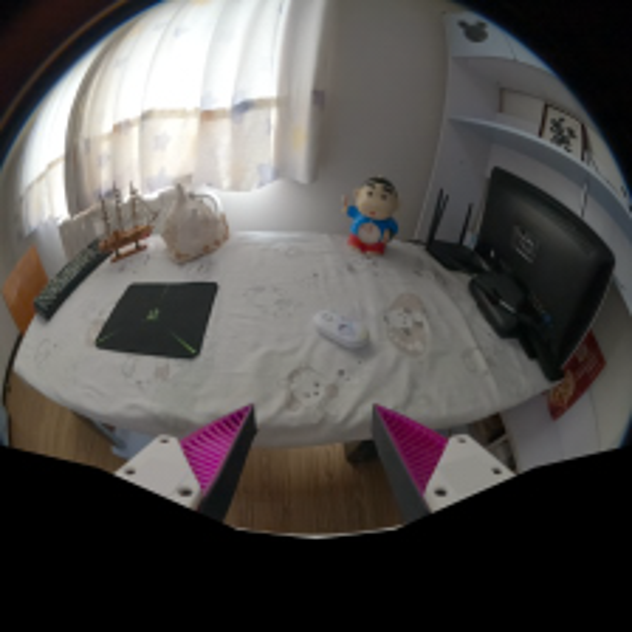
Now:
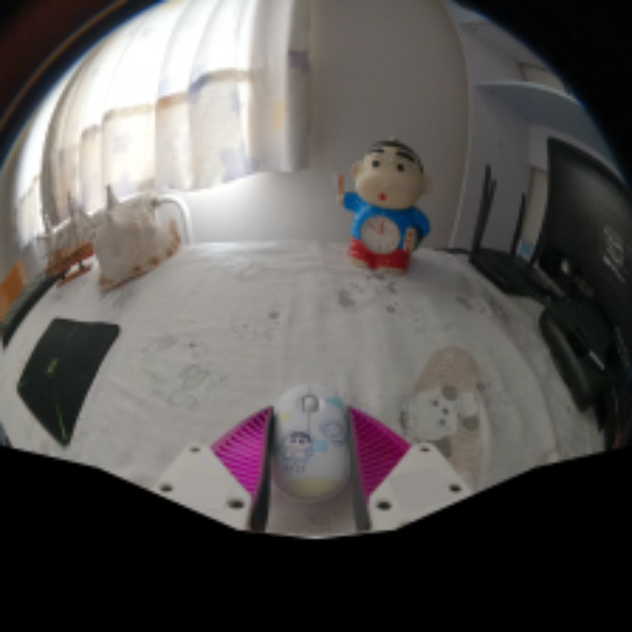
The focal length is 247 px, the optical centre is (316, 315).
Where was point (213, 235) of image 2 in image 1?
[254, 228]
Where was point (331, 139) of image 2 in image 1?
[353, 158]
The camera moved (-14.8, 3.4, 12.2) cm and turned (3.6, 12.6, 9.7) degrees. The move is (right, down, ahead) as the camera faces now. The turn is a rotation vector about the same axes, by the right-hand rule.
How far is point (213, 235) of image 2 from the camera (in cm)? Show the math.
In image 1: (254, 228)
Lens distortion: too large to triangulate
Depth by eye ≈ 70.9 cm
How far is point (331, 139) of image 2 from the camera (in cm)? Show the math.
In image 1: (353, 158)
Lens distortion: too large to triangulate
Depth by eye ≈ 53.2 cm
